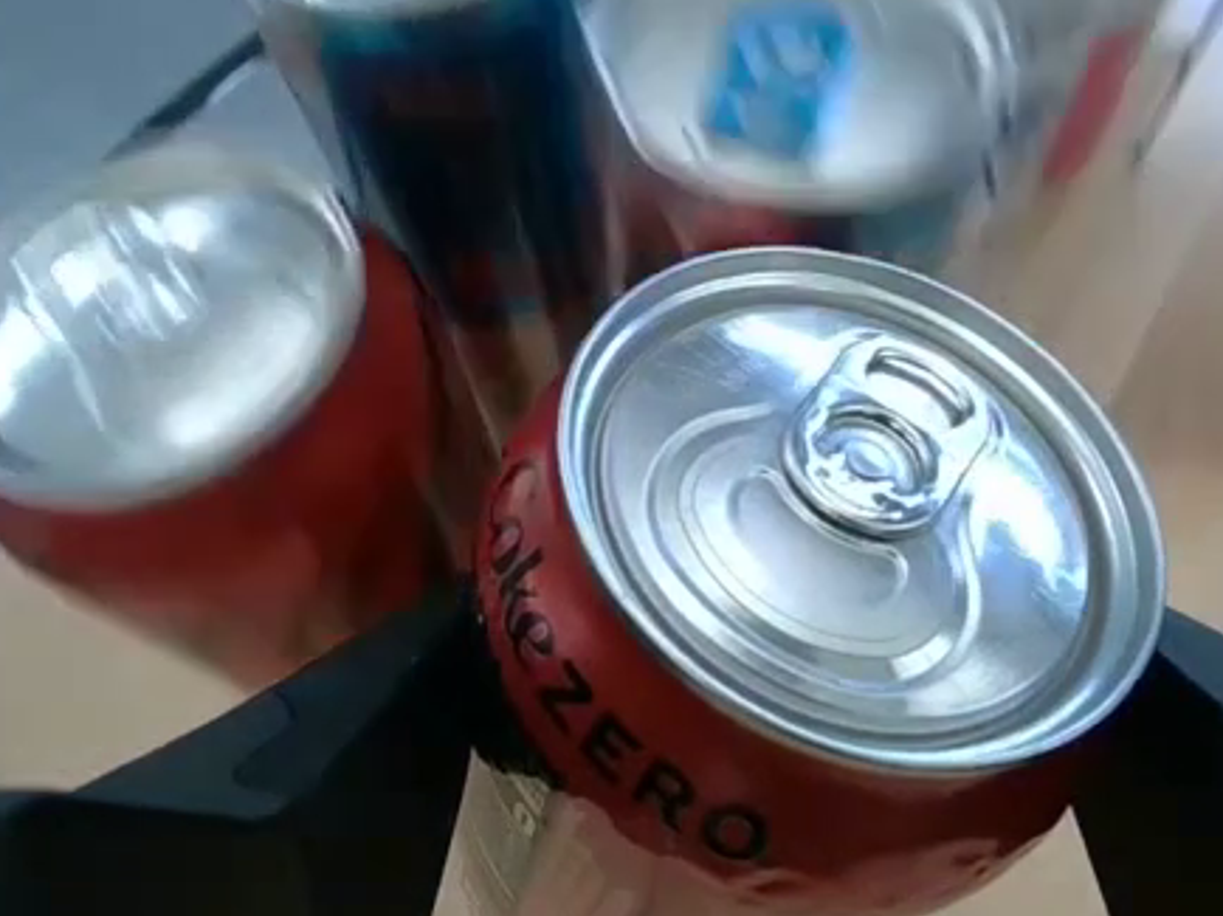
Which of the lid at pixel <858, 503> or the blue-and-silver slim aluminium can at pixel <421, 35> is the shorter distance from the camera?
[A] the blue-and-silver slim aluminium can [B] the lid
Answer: [B] the lid
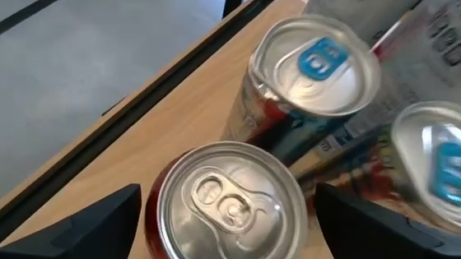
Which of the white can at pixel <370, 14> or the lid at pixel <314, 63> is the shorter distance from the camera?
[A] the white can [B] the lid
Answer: [B] the lid
